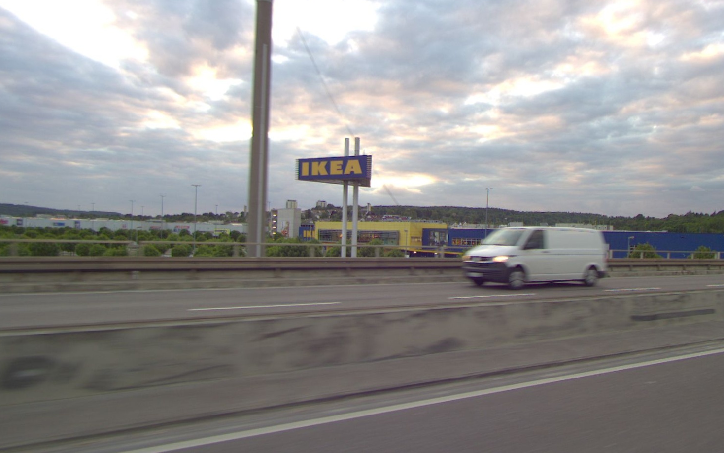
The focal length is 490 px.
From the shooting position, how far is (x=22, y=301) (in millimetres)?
9935

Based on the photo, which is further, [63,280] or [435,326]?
[63,280]

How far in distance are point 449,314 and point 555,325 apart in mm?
1990

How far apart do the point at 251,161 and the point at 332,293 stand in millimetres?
9180

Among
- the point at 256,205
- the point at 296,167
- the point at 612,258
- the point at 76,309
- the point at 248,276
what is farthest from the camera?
the point at 296,167

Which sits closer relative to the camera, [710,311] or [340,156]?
[710,311]

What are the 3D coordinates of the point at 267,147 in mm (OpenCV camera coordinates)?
(-3729, -3017, 19855)

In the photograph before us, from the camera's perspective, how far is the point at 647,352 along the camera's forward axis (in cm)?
680

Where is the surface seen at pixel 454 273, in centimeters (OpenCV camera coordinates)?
(344, 167, 1778)

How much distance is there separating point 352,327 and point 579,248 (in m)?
12.3

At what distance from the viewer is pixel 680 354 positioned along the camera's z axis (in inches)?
259

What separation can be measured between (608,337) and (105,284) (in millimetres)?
11275

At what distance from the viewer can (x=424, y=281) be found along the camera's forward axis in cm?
1646

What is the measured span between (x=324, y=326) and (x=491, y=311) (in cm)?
246

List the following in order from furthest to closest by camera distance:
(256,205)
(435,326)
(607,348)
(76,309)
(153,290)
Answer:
1. (256,205)
2. (153,290)
3. (76,309)
4. (607,348)
5. (435,326)

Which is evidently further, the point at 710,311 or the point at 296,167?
the point at 296,167

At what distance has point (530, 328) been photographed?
6767 millimetres

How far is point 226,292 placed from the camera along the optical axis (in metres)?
12.1

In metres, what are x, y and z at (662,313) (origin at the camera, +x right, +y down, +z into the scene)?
(5.33, 1.47, 8.21)

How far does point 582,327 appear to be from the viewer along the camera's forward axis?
284 inches

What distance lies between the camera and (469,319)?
6287 mm

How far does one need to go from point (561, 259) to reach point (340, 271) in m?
7.05

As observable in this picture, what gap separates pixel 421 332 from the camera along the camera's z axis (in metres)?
6.00
